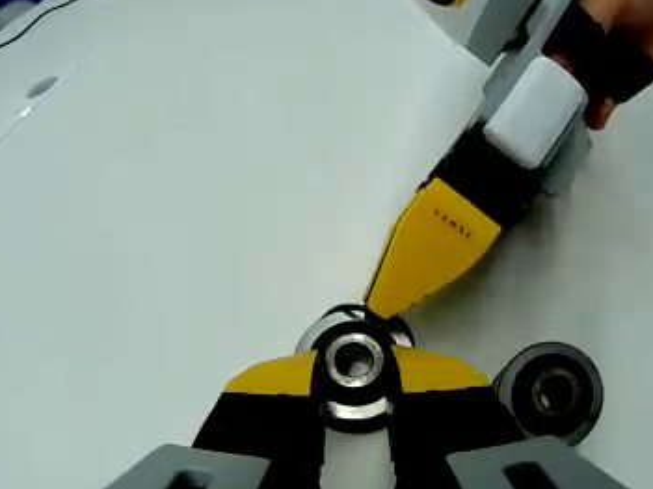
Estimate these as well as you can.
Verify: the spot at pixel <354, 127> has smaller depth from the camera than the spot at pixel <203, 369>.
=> No.
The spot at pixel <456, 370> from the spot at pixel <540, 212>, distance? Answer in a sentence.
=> Going straight from the spot at pixel <456, 370> to the spot at pixel <540, 212> covers 4.7 inches.
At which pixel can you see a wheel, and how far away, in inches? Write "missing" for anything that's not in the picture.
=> <356, 361>, 5.1 inches
